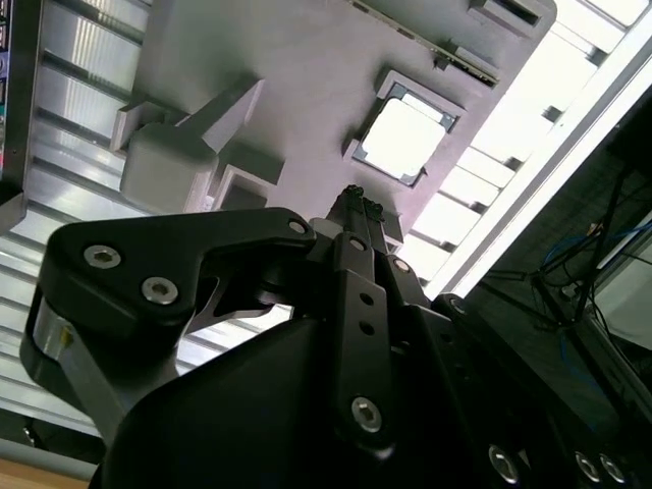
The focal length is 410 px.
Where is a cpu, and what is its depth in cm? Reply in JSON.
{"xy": [403, 138], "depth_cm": 25.9}
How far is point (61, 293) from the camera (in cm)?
6.9
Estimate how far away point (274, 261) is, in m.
0.107
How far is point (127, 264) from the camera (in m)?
0.074
